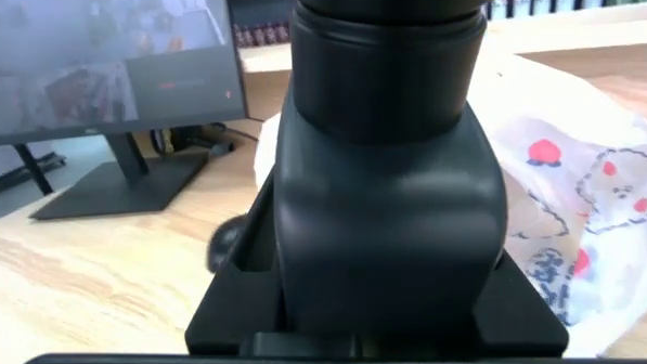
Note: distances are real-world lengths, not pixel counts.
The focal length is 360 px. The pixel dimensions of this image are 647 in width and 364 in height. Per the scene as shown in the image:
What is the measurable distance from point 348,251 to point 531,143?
338 millimetres

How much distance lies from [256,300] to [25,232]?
646mm

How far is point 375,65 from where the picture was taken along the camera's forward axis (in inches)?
2.13

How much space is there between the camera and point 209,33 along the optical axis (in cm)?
48.7

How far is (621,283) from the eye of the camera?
9.17 inches

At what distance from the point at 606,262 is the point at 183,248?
0.422 metres

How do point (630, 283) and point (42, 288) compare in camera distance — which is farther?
point (42, 288)

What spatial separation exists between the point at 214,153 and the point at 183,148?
0.100 meters

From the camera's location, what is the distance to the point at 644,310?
0.734 ft

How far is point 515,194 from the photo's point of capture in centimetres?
37.6

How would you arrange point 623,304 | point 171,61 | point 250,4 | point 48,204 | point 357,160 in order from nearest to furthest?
point 357,160 → point 623,304 → point 171,61 → point 48,204 → point 250,4

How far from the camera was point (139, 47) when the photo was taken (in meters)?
0.501

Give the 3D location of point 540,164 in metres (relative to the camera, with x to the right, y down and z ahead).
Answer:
(0.210, -0.017, 0.339)

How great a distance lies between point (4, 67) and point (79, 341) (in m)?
0.438

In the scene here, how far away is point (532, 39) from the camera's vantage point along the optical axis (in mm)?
356

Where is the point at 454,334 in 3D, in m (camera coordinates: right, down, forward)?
(0.027, 0.031, 0.072)

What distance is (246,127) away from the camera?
2.397 feet

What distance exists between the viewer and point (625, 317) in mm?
224

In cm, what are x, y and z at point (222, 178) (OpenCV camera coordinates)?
(-16.9, -0.6, 60.4)

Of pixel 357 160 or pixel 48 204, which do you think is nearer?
pixel 357 160

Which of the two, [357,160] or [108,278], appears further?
[108,278]

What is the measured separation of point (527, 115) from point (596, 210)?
0.314 feet

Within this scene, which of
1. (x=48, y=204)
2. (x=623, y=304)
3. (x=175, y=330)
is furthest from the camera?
(x=48, y=204)
